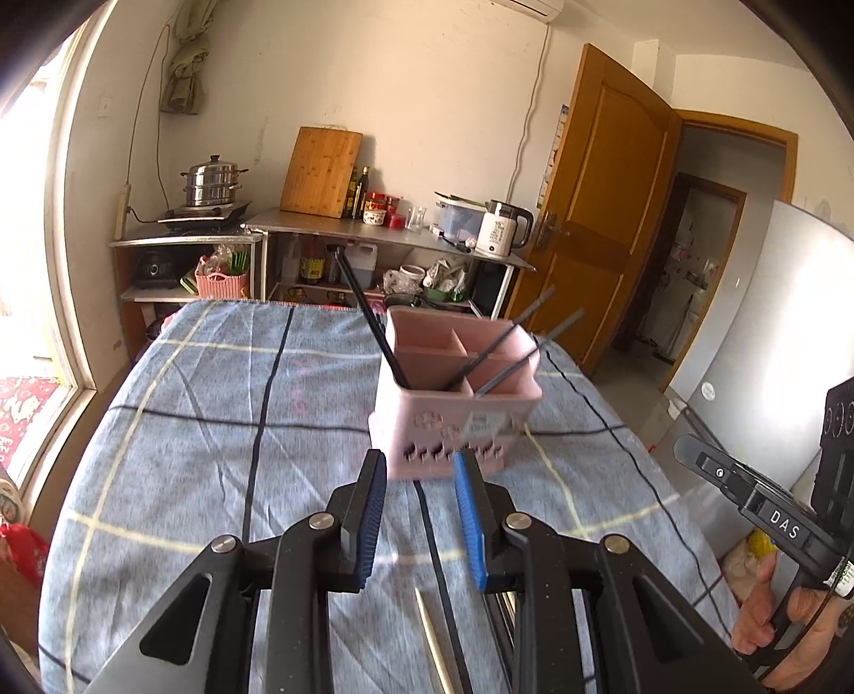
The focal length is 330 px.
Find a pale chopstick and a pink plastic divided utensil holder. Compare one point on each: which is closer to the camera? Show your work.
Pale chopstick: at (422, 608), depth ≈ 21.0 cm
Pink plastic divided utensil holder: at (419, 425), depth ≈ 28.6 cm
Comparison: 21.0 < 28.6
Answer: pale chopstick
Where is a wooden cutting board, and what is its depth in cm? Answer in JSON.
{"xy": [324, 152], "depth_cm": 121.9}
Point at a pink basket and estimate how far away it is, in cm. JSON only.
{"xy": [214, 285], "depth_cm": 106.5}
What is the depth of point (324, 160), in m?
1.237
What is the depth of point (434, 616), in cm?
20.6
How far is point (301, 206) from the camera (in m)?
1.325
